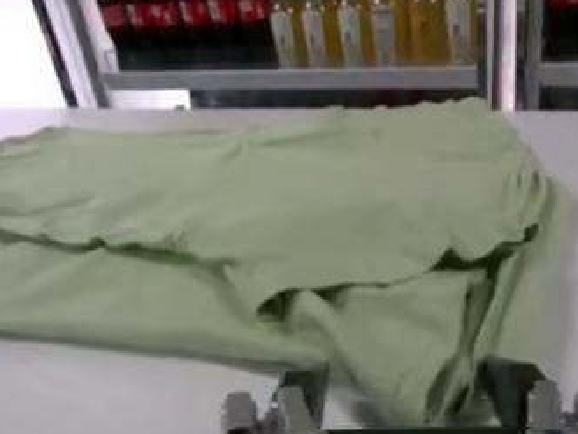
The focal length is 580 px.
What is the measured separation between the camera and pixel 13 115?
33.58 inches

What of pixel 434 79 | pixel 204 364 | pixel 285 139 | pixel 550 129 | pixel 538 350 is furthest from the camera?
pixel 434 79

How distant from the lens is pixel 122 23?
140.2cm

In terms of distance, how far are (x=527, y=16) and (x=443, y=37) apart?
0.523 ft

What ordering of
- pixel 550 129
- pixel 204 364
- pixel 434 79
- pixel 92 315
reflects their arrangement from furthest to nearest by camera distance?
pixel 434 79, pixel 550 129, pixel 92 315, pixel 204 364

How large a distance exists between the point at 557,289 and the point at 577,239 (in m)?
0.055

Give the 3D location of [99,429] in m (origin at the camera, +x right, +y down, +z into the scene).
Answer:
(-0.079, 0.090, 0.259)

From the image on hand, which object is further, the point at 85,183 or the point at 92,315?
the point at 85,183

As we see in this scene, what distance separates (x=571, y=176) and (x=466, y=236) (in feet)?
0.450

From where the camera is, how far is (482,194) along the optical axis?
0.382 meters

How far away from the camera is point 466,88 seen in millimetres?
1153

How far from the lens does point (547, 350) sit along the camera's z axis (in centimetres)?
25.0

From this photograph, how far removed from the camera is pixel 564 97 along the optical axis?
1.183 meters

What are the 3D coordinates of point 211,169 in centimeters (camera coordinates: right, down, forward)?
(-6.3, -4.0, 52.0)

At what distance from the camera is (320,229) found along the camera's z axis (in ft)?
1.182

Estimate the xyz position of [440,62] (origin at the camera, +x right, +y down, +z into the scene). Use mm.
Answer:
(288, -295, 1093)

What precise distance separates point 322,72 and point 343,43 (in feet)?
0.236

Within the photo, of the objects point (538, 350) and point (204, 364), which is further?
point (204, 364)

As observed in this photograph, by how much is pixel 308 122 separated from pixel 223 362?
367mm

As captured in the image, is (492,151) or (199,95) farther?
(199,95)

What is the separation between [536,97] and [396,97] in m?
0.365

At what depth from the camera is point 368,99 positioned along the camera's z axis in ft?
4.342

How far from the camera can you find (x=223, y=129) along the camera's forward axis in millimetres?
635
